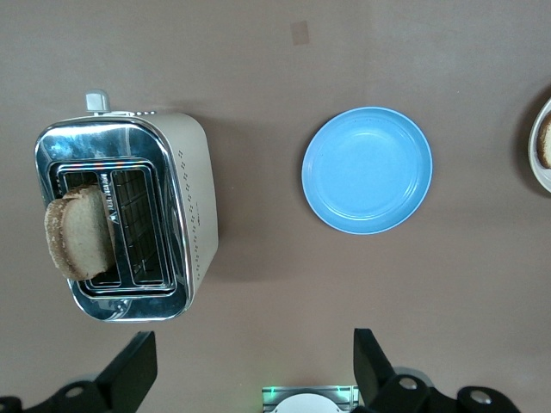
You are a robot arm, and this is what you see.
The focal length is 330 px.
Input: Hey, how wide's the blue plate?
Output: ~200 millimetres.
Input: distance the blue plate near (368,169) and the toaster near (189,199)
Output: ~282 millimetres.
Input: Find the depth of the toaster.
Output: ~399 millimetres.
